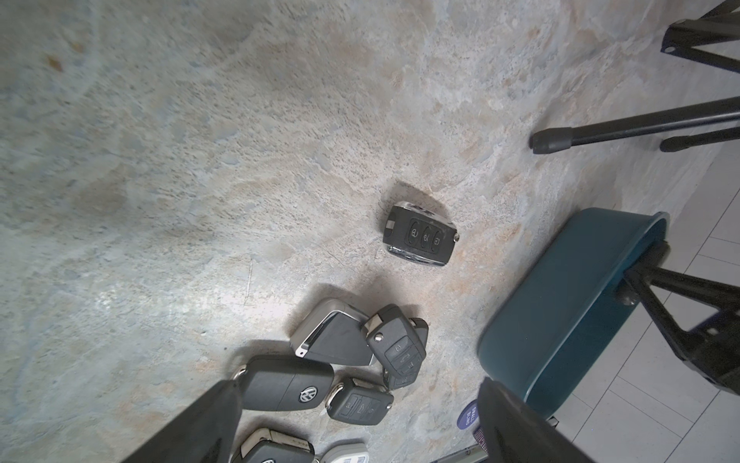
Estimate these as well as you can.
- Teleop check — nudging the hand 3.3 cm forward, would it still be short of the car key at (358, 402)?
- Yep.
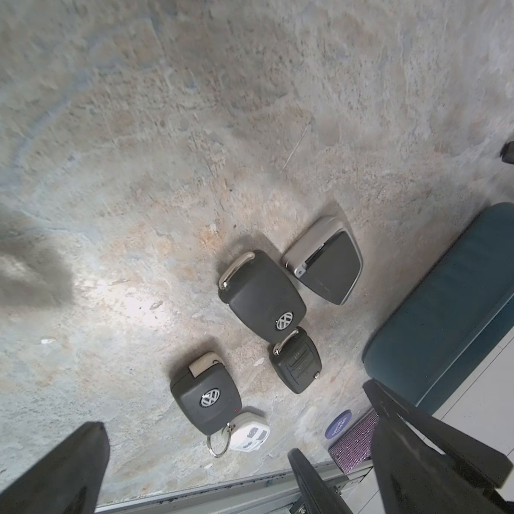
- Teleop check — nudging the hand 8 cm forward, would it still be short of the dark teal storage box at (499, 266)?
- Yep.
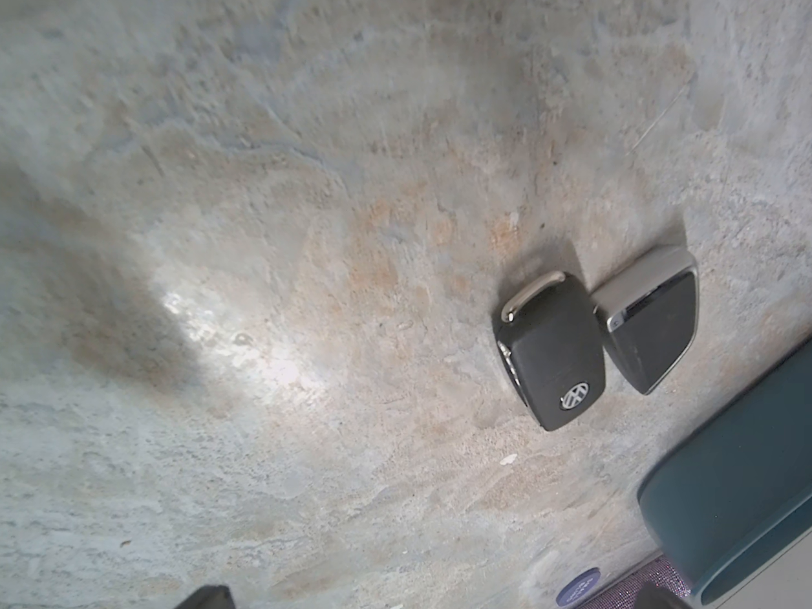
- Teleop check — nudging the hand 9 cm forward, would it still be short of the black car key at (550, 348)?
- Nope.
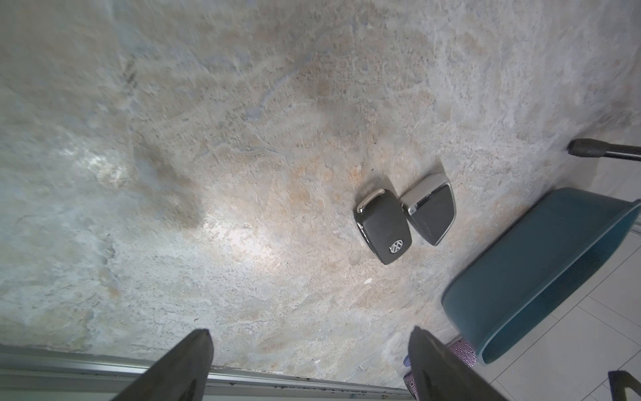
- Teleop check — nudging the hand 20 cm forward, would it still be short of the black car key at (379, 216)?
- Nope.
